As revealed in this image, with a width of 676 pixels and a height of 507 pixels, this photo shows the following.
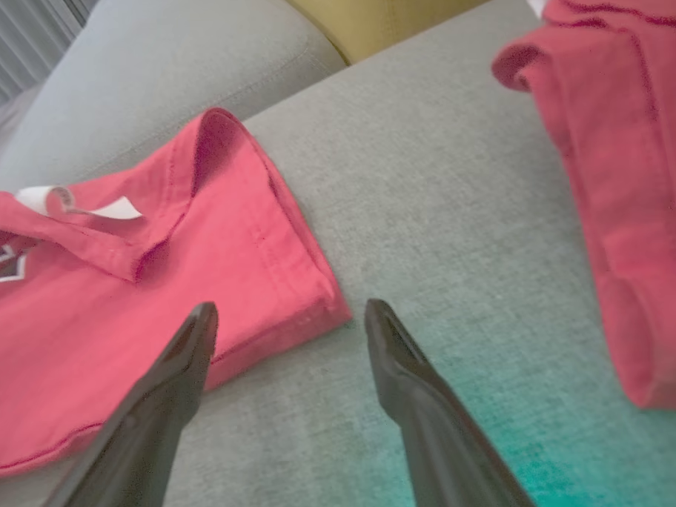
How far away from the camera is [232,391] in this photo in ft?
0.38

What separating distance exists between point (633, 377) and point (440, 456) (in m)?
0.06

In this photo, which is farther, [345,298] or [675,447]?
[345,298]

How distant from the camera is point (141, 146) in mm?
406

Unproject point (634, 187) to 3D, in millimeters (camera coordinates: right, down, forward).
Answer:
(68, -15, 94)

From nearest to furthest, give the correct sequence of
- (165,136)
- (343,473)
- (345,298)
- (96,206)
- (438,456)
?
(438,456), (343,473), (345,298), (96,206), (165,136)

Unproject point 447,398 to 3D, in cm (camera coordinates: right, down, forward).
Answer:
(2.1, 2.9, 7.4)

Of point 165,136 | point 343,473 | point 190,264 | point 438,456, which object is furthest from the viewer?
point 165,136

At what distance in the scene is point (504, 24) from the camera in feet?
0.79

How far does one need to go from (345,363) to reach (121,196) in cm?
14.9

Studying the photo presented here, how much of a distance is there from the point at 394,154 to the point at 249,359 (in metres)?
0.11

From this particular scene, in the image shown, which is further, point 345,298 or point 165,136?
point 165,136

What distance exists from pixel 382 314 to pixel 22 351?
0.15 meters

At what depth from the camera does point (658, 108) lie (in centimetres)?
8.9

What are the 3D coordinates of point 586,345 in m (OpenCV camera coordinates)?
(0.064, 0.024, 0.102)

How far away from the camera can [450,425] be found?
0.07 metres

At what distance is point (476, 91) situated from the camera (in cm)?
18.9

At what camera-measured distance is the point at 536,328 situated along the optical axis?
0.11 metres

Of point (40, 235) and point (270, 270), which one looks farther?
point (40, 235)

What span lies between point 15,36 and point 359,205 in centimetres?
385.2

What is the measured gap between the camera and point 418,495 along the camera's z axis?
0.07 meters

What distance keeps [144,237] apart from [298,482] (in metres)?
0.13

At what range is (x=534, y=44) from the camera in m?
0.10
